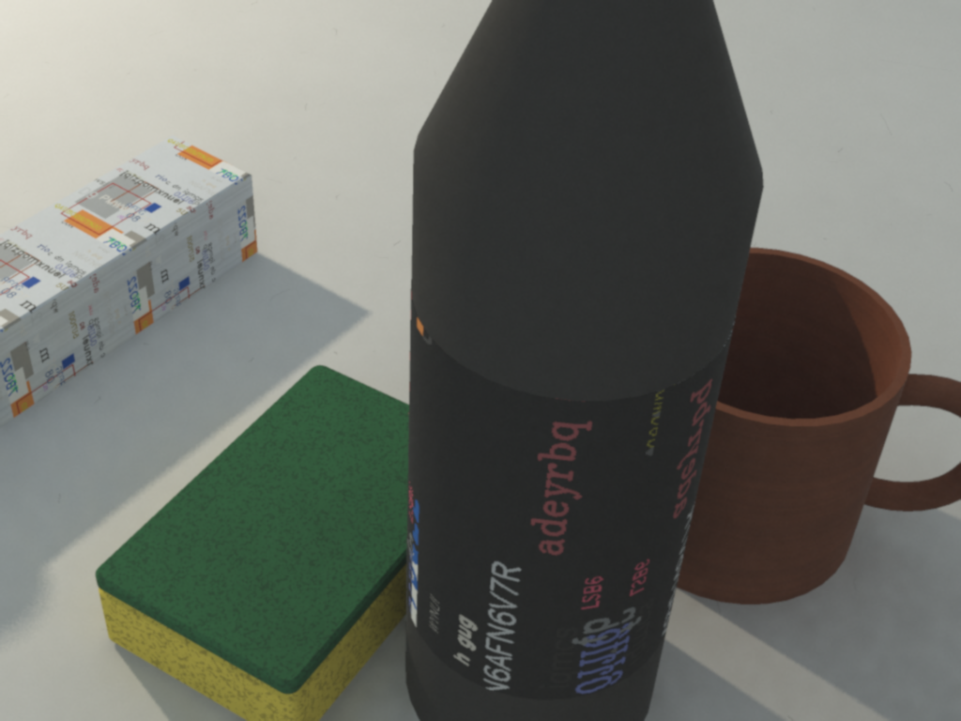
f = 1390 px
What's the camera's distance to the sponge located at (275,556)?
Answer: 41.4 centimeters
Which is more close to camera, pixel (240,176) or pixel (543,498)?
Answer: Pixel (543,498)
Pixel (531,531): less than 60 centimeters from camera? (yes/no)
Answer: Yes
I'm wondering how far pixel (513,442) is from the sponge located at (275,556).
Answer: 13.1 centimeters
